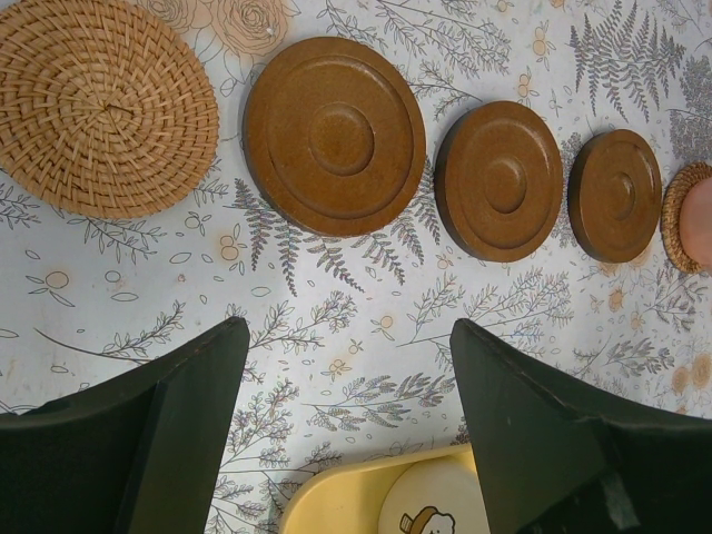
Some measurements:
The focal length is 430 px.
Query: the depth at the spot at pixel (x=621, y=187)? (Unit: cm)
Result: Depth: 35.7 centimetres.
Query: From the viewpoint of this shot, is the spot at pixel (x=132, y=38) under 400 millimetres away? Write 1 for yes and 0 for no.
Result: 1
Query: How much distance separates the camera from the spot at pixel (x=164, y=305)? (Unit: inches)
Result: It's about 8.5 inches away.
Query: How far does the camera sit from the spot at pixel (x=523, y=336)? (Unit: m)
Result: Somewhere near 0.329 metres.
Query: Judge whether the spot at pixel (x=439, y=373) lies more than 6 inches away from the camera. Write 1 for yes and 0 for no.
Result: 1
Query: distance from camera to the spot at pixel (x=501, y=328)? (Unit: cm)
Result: About 31.9 centimetres from the camera.
